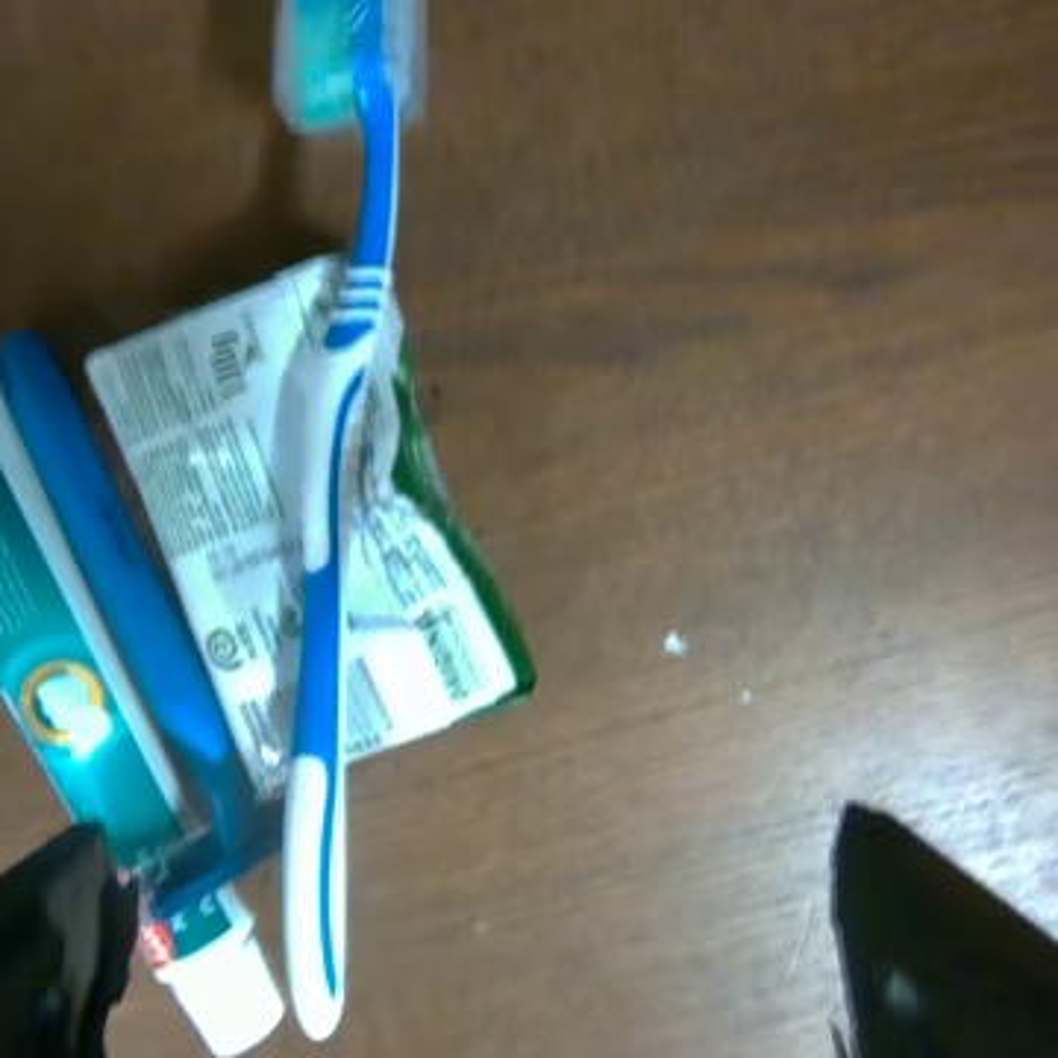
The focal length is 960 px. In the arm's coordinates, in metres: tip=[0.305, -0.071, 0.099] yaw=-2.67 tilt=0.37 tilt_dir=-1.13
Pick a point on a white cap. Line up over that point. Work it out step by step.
White cap: pixel (221, 983)
Where the gripper would land: (434, 703)
Error right in the picture ≈ -0.041 m
Error up in the picture ≈ -0.059 m
Picture right, in the arm's axes = (cos(yaw), sin(yaw)) = (cos(-2.67), sin(-2.67)) = (-0.891, -0.454)
Picture up, in the arm's axes = (-sin(yaw), cos(yaw)) = (0.454, -0.891)
Move = error right * picture right + error up * picture up = -0.041 * (-0.891, -0.454) + (-0.059) * (0.454, -0.891) = (0.010, 0.071) m
Target = tip + move = (0.305, -0.071) + (0.010, 0.071) = (0.315, 0.000) m
Distance to move = sqrt(0.010^2 + 0.071^2) = 0.072 m
Already lined up (within 0.02 m)? 0.072 >= 0.02, so no
